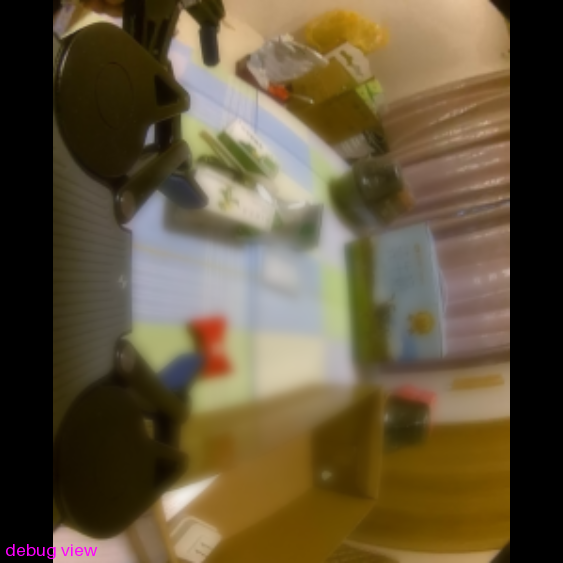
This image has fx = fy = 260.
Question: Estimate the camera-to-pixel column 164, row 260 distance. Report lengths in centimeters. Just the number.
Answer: 27.0

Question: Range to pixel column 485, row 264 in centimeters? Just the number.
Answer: 105.5

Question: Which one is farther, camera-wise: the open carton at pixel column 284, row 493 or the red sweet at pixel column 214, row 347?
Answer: open carton

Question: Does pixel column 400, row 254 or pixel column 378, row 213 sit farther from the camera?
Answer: pixel column 378, row 213

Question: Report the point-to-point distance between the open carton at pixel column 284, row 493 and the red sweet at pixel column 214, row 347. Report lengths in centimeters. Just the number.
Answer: 28.7

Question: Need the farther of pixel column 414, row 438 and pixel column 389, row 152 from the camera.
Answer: pixel column 389, row 152

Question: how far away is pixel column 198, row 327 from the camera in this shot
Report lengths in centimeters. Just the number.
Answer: 27.0

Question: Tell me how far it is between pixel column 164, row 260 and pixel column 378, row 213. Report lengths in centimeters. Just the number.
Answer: 49.9

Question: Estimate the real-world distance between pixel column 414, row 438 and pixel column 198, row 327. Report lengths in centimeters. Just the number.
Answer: 43.6

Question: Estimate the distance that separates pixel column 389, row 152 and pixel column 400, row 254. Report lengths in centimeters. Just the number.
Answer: 131.2

